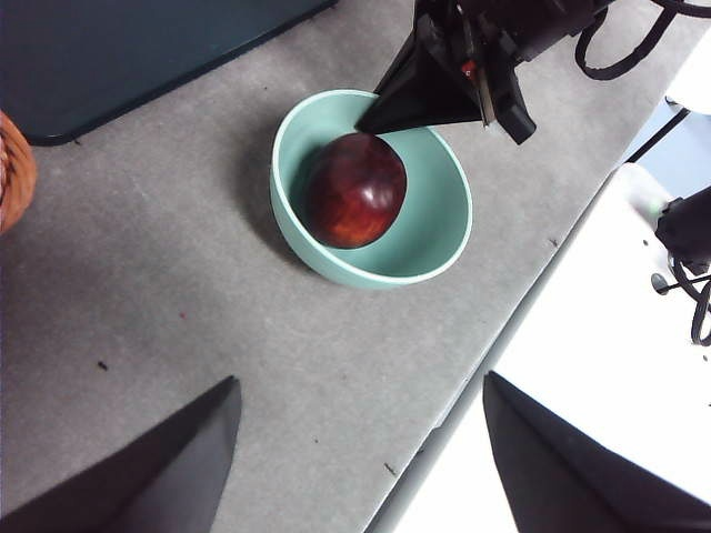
1. how much further is the point at (380, 191) than the point at (92, 508) from the cam
Give it in centimeters. A rough figure will do. Just the number.
20
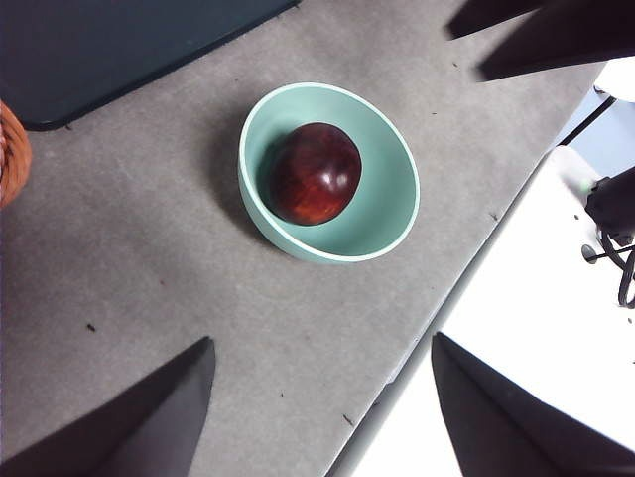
2. how much further is the point at (552, 160) than the point at (464, 237) from the cam
Give it in centimeters. A rough figure will do. Just the number.
8
